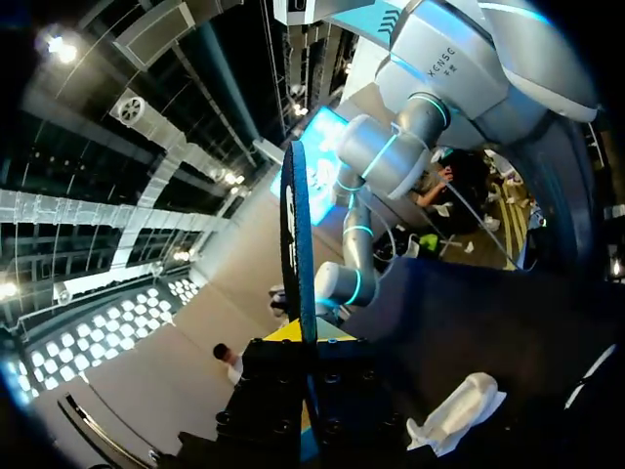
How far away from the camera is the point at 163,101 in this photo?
258.6 centimetres

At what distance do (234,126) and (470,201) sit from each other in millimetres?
5696

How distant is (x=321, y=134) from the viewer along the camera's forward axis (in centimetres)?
164.3

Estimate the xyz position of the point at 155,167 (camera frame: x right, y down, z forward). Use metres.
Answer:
(-3.270, -1.510, 3.254)

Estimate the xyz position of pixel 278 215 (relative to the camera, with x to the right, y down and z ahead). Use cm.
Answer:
(-39.0, -28.8, 247.4)

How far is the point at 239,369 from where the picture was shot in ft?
6.176

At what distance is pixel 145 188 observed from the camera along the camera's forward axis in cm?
324.0

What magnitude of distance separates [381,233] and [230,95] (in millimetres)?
4538

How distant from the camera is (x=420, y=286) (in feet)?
2.372

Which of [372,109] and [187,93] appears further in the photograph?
[187,93]

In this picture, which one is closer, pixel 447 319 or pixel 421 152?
pixel 421 152

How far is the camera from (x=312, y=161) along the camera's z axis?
5.952ft

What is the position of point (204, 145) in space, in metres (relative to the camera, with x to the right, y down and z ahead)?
(-2.799, -2.477, 4.515)

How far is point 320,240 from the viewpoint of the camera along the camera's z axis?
2465mm

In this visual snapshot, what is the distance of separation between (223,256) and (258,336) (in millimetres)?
1190

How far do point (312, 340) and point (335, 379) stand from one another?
0.024 m

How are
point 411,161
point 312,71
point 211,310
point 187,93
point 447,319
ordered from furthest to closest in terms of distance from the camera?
point 312,71 > point 187,93 > point 211,310 > point 447,319 > point 411,161

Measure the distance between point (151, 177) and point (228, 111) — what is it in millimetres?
2544

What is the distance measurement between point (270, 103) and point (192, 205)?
3.888m

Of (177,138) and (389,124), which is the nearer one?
(389,124)

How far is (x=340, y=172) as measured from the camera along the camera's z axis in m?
0.556

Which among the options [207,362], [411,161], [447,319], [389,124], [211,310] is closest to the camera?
[411,161]

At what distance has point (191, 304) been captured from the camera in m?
2.330
